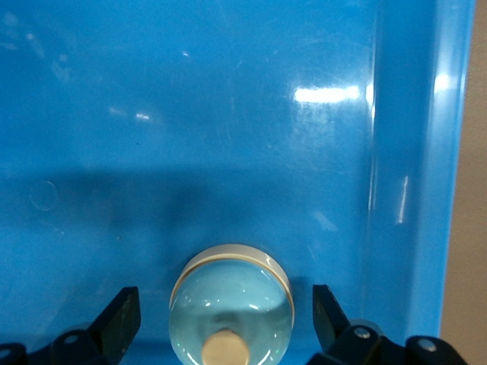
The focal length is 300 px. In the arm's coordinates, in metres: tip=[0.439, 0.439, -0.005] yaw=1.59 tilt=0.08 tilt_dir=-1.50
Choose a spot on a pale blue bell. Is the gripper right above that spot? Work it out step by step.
Pale blue bell: pixel (233, 303)
Where the gripper would land: (225, 290)
Gap right in the picture ≈ 0.008 m
Gap up in the picture ≈ 0.012 m (as if seen from straight overhead; perspective puts the point's pixel below the landing spot)
Picture right, in the arm's axes = (cos(yaw), sin(yaw)) = (cos(1.59), sin(1.59)) = (-0.019, 1.000)
Picture up, in the arm's axes = (-sin(yaw), cos(yaw)) = (-1.000, -0.019)
Move = gap right × picture right + gap up × picture up = 0.008 × (-0.019, 1.000) + 0.012 × (-1.000, -0.019) = (-0.012, 0.008) m
New position = tip + move = (0.439, 0.439) + (-0.012, 0.008) = (0.427, 0.447) m
Length of the move = √((-0.012)² + 0.008²) = 0.014 m
Lined up (within 0.02 m)? 0.014 < 0.02, so yes
